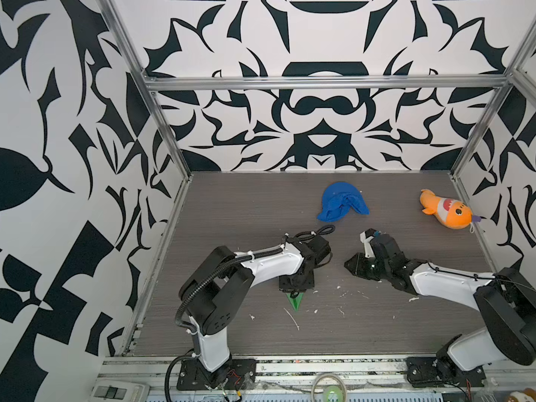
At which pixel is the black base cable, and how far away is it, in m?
(168, 370), 0.700 m
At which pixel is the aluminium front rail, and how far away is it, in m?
(119, 375), 0.764 m
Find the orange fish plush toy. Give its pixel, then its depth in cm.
(454, 213), 100.1 cm
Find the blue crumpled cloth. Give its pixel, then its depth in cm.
(338, 197), 107.1 cm
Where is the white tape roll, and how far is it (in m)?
(312, 400), 0.703 m
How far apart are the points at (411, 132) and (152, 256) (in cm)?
110.4
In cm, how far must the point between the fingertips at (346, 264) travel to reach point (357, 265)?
10.9
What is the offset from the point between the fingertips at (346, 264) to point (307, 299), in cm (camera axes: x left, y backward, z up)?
12.5, 2.6, -10.1
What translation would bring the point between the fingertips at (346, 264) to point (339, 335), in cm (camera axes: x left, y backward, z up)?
3.2, 9.2, -18.4
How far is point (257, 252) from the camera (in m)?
0.573
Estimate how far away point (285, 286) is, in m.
0.812
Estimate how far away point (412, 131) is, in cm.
114.2
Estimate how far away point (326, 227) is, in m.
0.816
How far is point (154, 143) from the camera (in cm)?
104.7
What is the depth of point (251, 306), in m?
0.878
